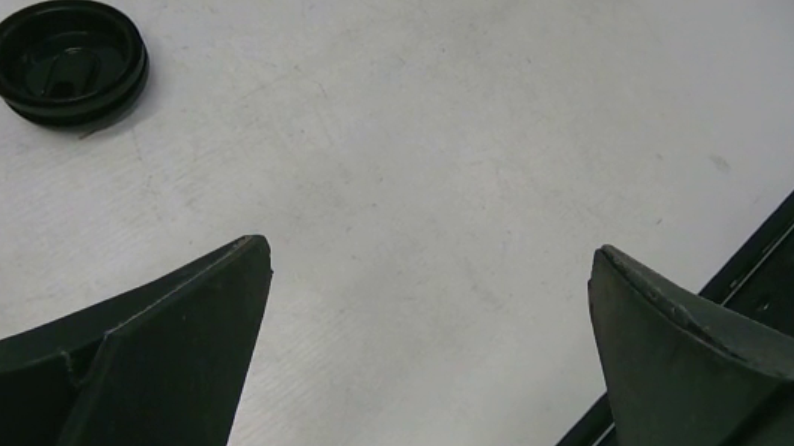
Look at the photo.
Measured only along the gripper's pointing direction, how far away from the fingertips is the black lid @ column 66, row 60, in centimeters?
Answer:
approximately 22.0 centimeters
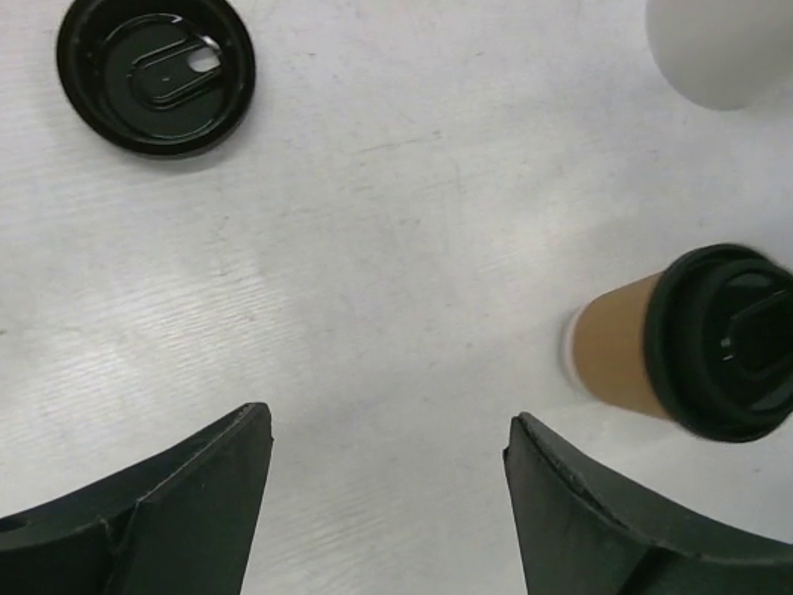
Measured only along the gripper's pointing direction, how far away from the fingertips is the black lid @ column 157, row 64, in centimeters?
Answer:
approximately 21.5 centimeters
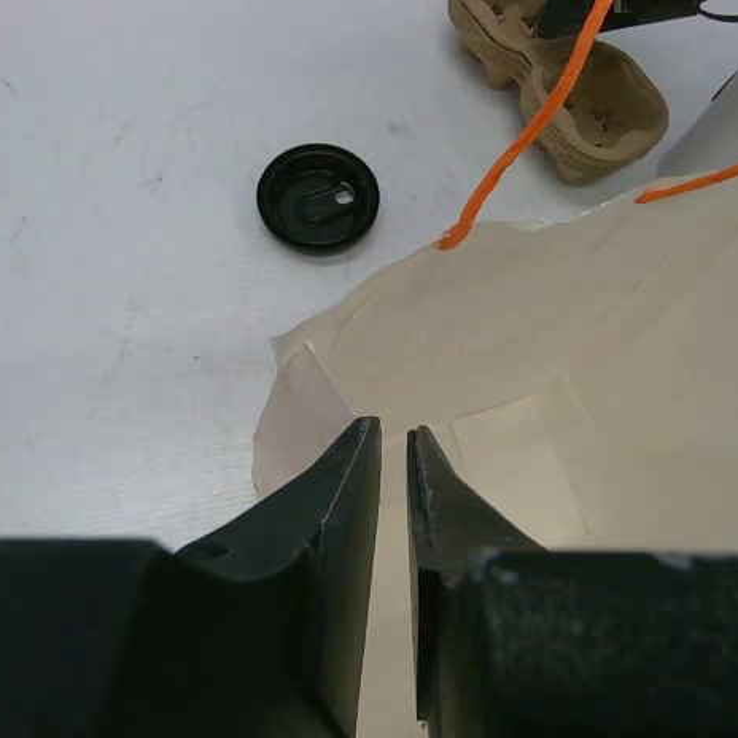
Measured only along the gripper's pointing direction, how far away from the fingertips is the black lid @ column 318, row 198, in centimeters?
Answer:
approximately 31.9 centimeters
